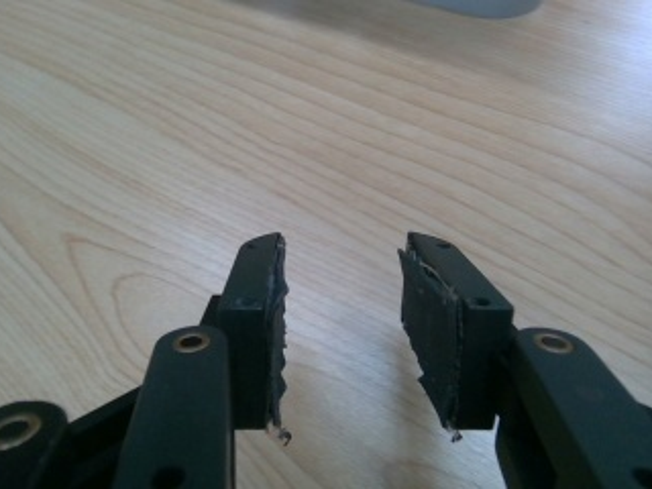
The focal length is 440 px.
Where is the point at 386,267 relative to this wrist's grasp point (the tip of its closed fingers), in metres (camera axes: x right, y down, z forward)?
(0.015, 0.001, 0.027)

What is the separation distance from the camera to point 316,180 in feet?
0.527

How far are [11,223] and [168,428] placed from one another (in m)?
0.151

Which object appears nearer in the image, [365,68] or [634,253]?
[634,253]

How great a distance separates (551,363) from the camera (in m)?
0.065

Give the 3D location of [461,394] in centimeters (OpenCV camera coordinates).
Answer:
(2.3, 2.6, 7.7)

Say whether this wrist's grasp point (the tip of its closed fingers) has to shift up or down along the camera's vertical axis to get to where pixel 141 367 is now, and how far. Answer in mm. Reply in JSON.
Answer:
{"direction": "down", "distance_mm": 30}

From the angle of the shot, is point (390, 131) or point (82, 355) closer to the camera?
point (82, 355)

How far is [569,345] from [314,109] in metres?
0.139

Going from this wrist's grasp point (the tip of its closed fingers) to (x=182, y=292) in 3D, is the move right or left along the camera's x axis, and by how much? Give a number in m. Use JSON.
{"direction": "left", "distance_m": 0.050}

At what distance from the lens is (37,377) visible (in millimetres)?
128

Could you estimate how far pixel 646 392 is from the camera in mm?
115

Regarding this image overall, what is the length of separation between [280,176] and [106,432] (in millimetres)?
115

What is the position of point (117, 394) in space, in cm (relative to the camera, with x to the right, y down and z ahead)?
(-6.0, 4.3, 12.3)

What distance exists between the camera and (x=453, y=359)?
0.253ft

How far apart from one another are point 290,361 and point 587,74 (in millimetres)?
162

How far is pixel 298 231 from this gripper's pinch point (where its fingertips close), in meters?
0.040

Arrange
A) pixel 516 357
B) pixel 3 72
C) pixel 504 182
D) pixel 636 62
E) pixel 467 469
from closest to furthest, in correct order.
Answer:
pixel 516 357
pixel 467 469
pixel 504 182
pixel 636 62
pixel 3 72

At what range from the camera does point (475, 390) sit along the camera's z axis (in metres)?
0.077

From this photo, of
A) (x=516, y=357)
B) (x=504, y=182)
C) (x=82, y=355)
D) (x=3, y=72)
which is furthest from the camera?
(x=3, y=72)

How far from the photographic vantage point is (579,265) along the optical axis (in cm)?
13.5

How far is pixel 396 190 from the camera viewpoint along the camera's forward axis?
0.156 metres

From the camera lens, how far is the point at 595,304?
129 mm

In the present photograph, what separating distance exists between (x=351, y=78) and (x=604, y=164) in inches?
3.98

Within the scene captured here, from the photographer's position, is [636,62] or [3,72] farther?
[3,72]

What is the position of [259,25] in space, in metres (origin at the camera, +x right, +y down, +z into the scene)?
(-0.033, -0.109, 0.217)
